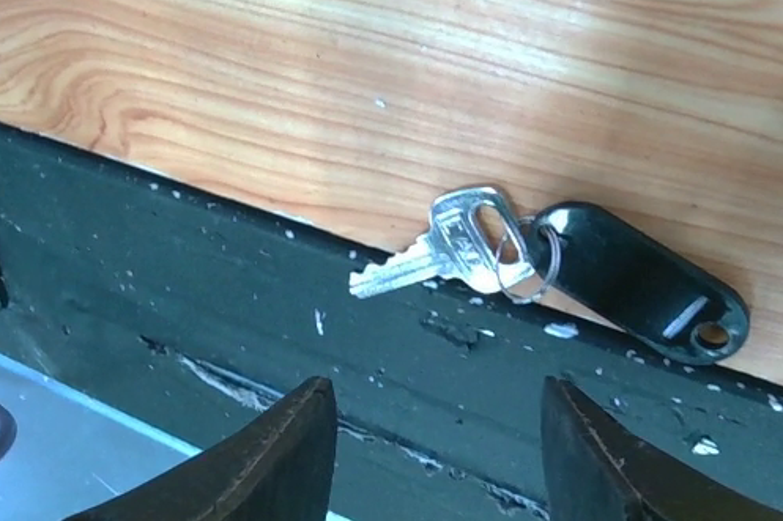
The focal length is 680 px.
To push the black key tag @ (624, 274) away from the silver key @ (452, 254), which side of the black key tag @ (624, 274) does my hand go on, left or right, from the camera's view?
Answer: left
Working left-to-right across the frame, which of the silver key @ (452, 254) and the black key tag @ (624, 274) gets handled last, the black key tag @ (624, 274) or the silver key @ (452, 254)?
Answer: the black key tag
